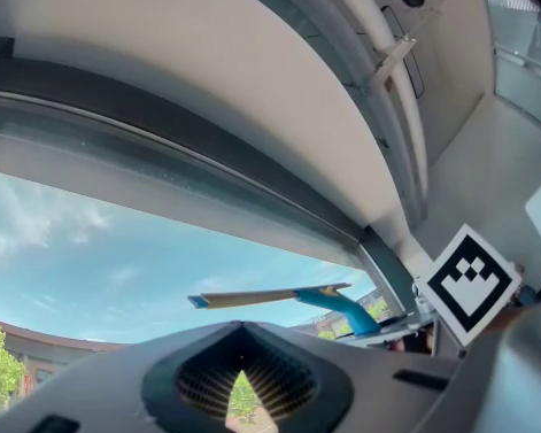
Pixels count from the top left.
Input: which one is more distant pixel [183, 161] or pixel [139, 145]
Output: pixel [183, 161]
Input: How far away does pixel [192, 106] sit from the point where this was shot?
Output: around 13.6 inches
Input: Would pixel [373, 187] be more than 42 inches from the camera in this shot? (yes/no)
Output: no
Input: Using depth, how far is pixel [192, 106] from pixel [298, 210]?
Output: around 18.4 inches
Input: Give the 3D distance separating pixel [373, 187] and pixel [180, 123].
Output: around 33.1 inches
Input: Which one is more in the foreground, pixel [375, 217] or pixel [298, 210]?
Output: pixel [298, 210]
